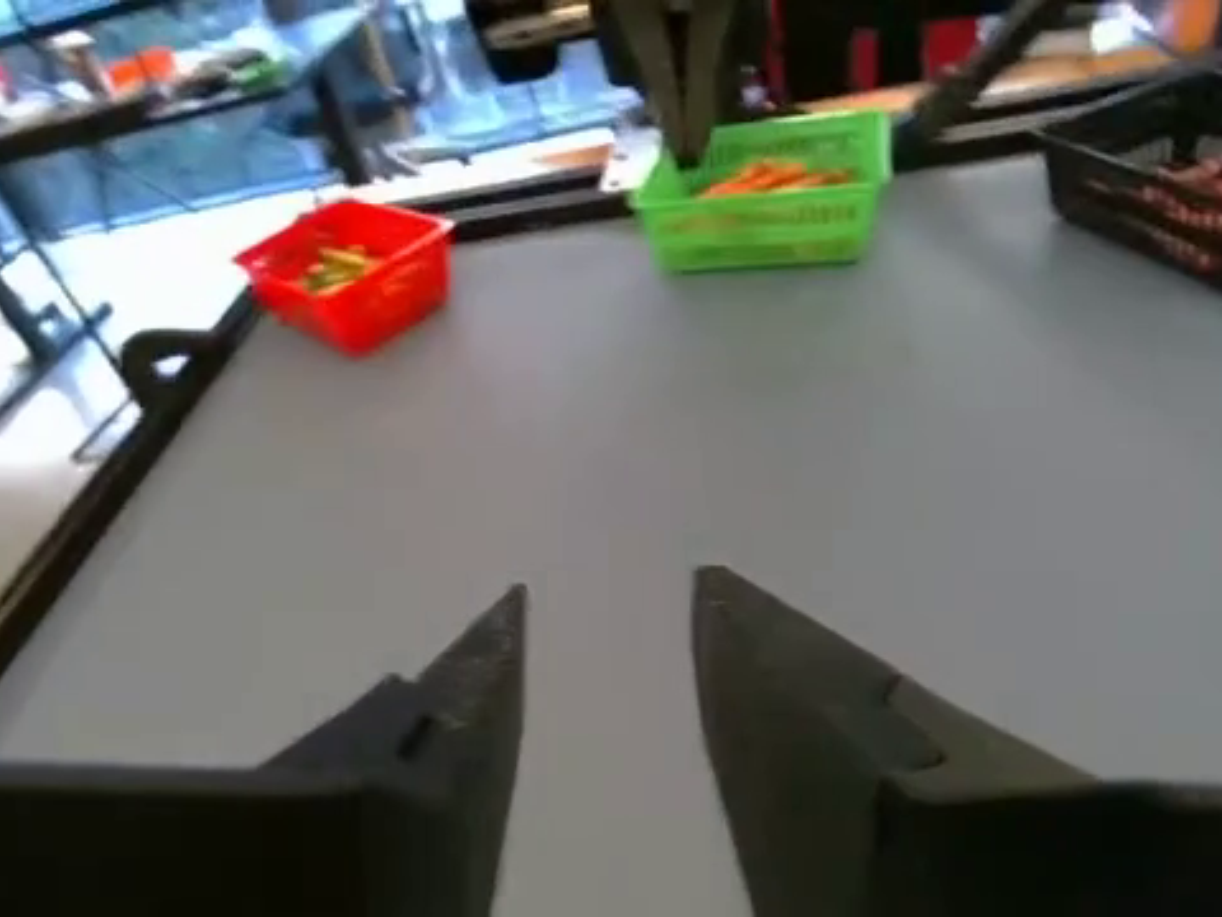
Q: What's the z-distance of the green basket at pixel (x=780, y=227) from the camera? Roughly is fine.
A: approx. 0.51 metres
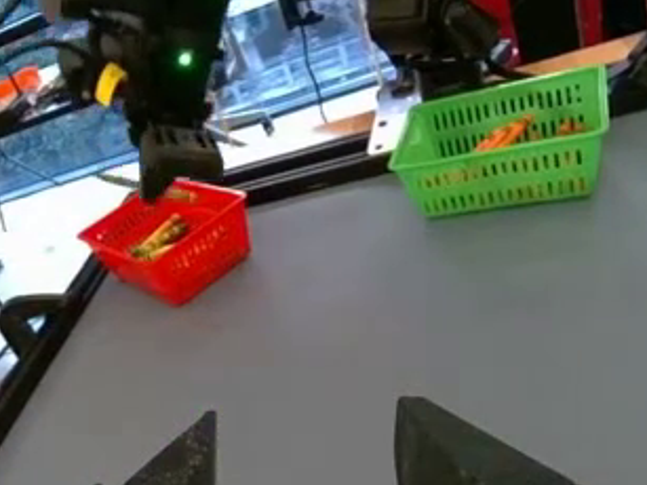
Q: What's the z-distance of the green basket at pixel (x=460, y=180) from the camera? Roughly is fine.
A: approx. 0.52 metres
